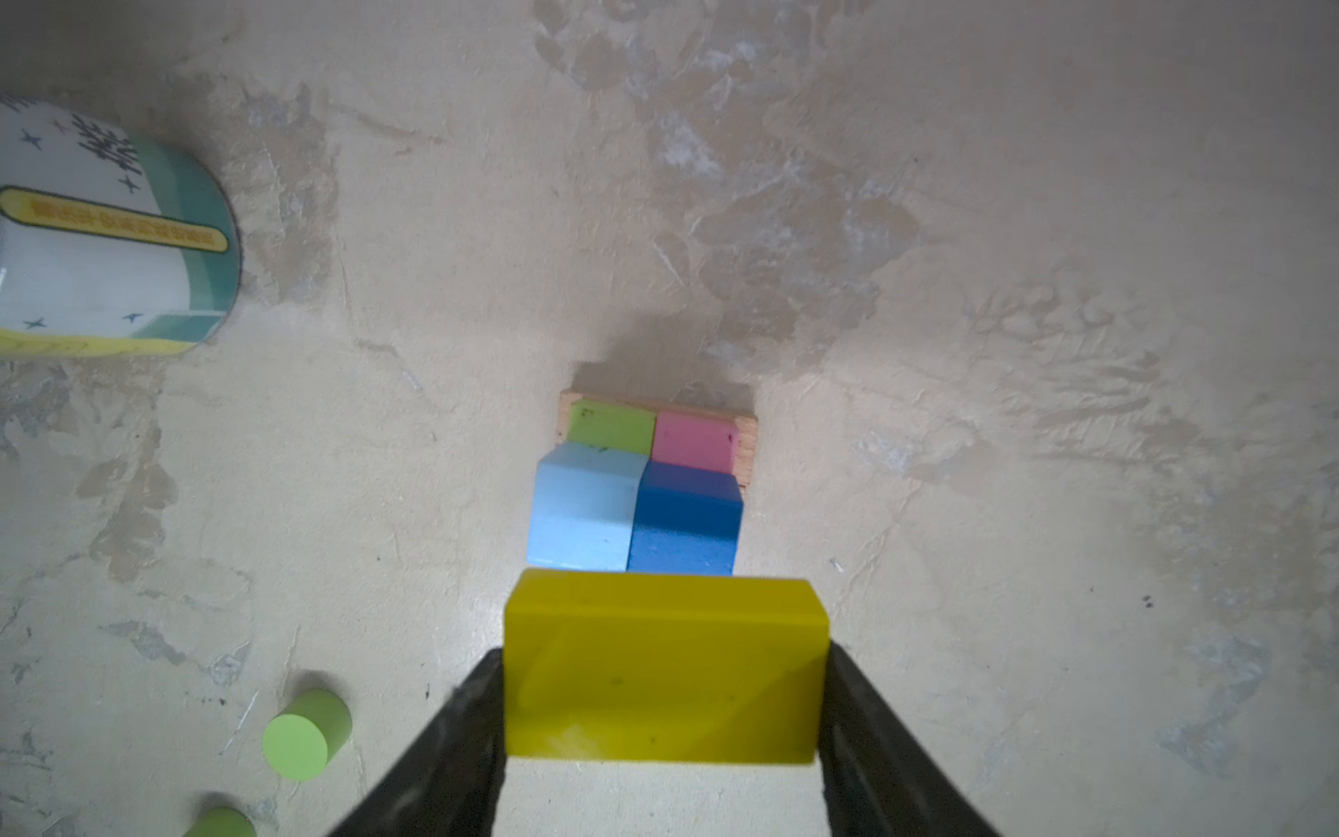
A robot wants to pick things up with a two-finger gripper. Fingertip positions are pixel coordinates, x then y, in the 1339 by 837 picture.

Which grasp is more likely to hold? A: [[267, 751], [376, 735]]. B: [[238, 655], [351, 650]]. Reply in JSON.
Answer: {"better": "A", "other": "misses"}

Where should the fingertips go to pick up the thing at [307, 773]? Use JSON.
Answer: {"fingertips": [[275, 683], [357, 767]]}

